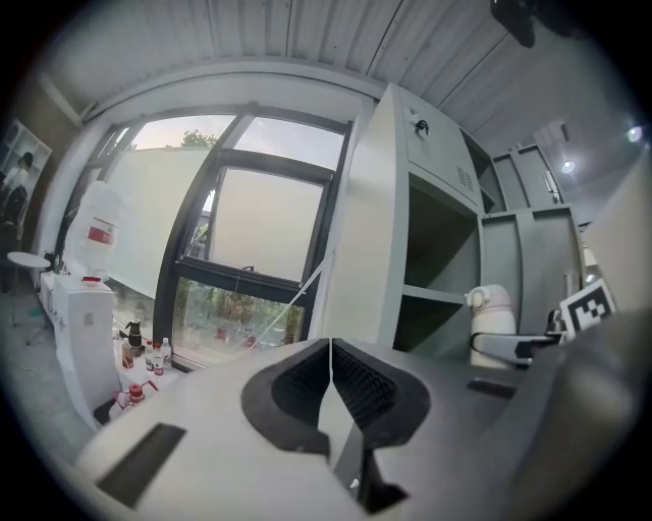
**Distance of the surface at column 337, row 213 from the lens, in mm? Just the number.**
838

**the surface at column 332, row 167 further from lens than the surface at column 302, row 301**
yes

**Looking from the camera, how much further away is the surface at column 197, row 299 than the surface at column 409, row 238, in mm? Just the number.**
245

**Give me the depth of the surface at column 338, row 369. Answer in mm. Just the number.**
95

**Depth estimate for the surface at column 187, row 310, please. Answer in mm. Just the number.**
823

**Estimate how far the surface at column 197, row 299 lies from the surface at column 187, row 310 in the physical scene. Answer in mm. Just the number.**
125

